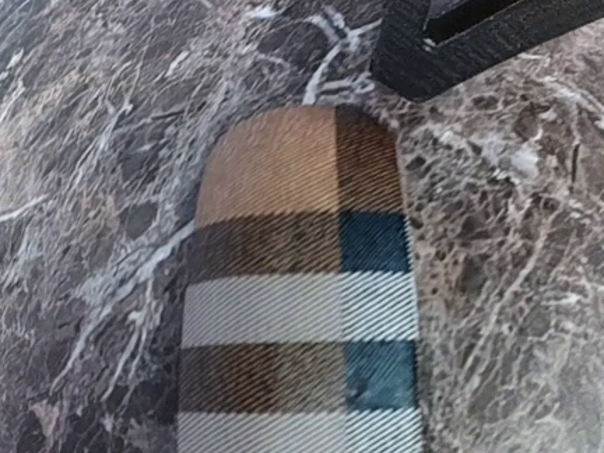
**Question:** What's the camera depth reading for point x=193, y=332? (in metres)
**Answer:** 0.127

**Question:** I want the one farther from the camera, point x=583, y=70 or point x=594, y=285.
**Answer:** point x=583, y=70

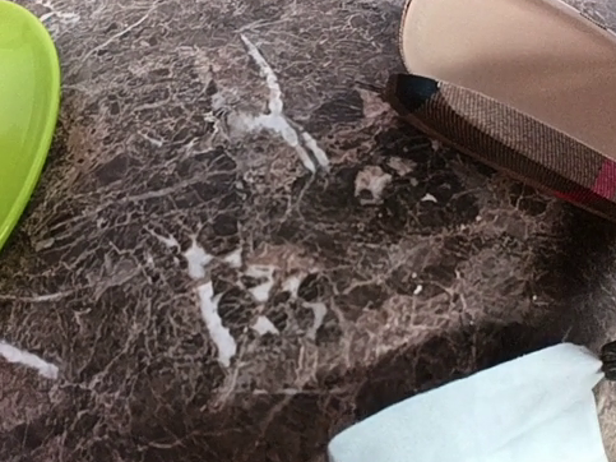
**Question:** What's the camera depth reading for point x=424, y=135? (in metres)
**Answer:** 0.167

**Question:** I want the one farther from the camera, point x=509, y=380 or point x=165, y=163.
**Answer:** point x=165, y=163

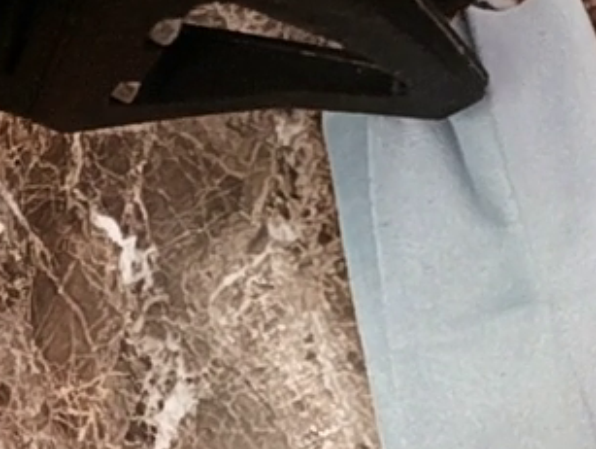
**Question:** What's the camera depth reading for point x=90, y=298? (in metres)
**Answer:** 0.176

**Question:** I want the one farther from the camera, point x=558, y=166 or point x=162, y=273.
**Answer:** point x=162, y=273

